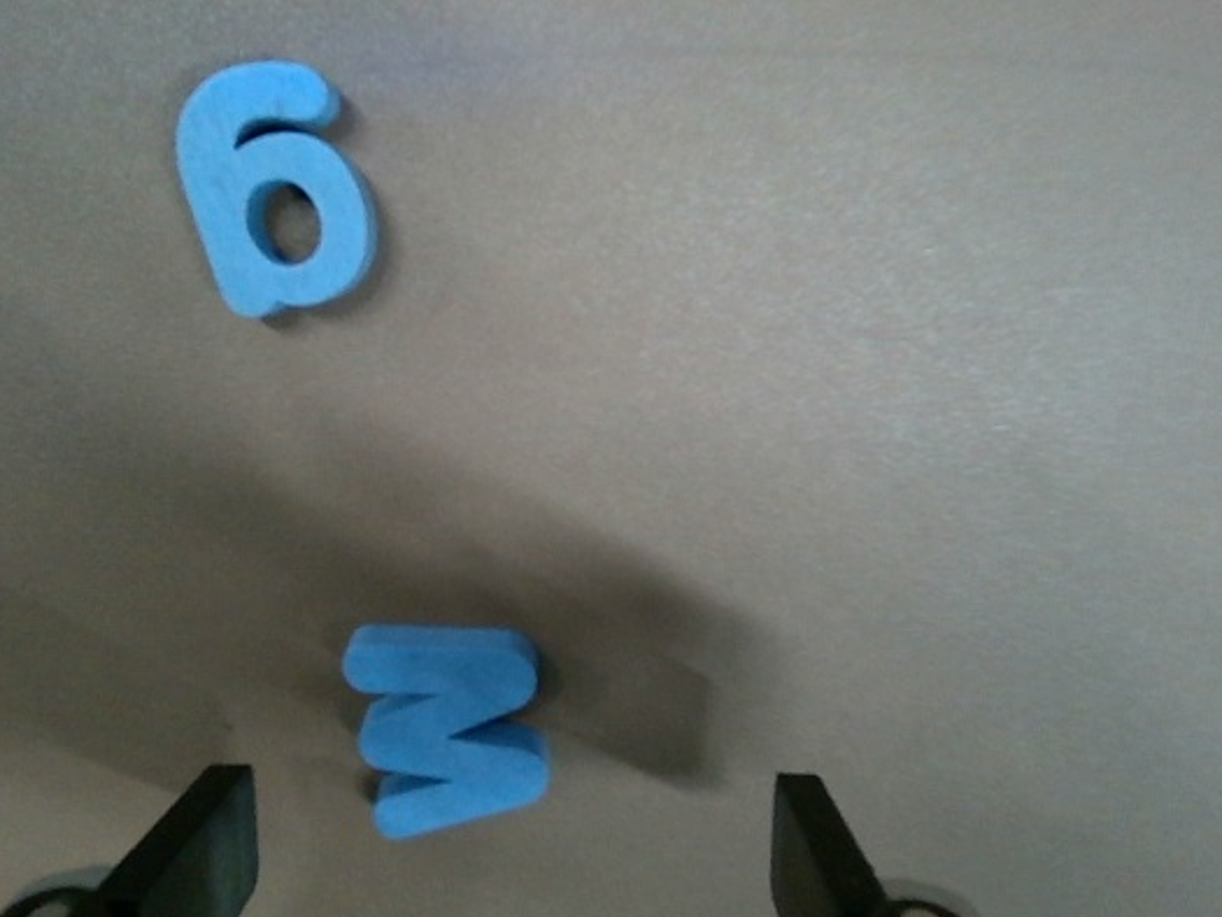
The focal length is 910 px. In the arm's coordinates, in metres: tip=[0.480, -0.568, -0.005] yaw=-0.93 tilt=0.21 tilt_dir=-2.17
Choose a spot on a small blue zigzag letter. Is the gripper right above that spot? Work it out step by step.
Small blue zigzag letter: pixel (445, 729)
Spot straight below the gripper: (516, 813)
Error right in the image: about -0.010 m
Error up in the image: about 0.023 m
Image right, in the arm's axes = (cos(yaw), sin(yaw)) = (cos(-0.93), sin(-0.93)) = (0.598, -0.802)
Image up, in the arm's axes = (-sin(yaw), cos(yaw)) = (0.802, 0.598)
Move = error right * image right + error up * image up = -0.010 * (0.598, -0.802) + 0.023 * (0.802, 0.598) = (0.012, 0.022) m
New position = tip + move = (0.480, -0.568) + (0.012, 0.022) = (0.492, -0.546) m
Length of the move = sqrt(0.012^2 + 0.022^2) = 0.025 m
Lined up (within 0.02 m)? 0.025 >= 0.02, so no
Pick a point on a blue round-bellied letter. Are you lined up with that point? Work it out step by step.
Blue round-bellied letter: pixel (275, 189)
Spot straight below the gripper: (516, 813)
Error right in the image: about -0.031 m
Error up in the image: about 0.109 m
Image right, in the arm's axes = (cos(yaw), sin(yaw)) = (cos(-0.93), sin(-0.93)) = (0.598, -0.802)
Image up, in the arm's axes = (-sin(yaw), cos(yaw)) = (0.802, 0.598)
Move = error right * image right + error up * image up = -0.031 * (0.598, -0.802) + 0.109 * (0.802, 0.598) = (0.069, 0.090) m
New position = tip + move = (0.480, -0.568) + (0.069, 0.090) = (0.549, -0.478) m
Length of the move = sqrt(0.069^2 + 0.090^2) = 0.113 m
Lined up (within 0.02 m)? 0.113 >= 0.02, so no
